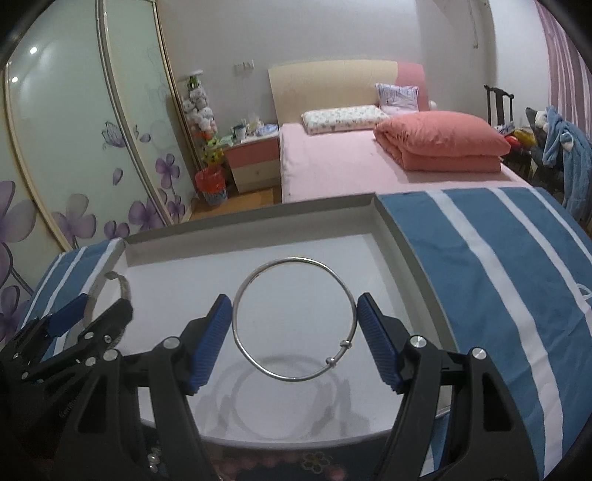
Of the spot at (284, 363) and the spot at (323, 434), the lower depth value goes to the spot at (323, 434).
The spot at (217, 97) and the spot at (323, 434) sit about 88.8 inches from each other.
The depth at the spot at (103, 236) is 34.5 inches.
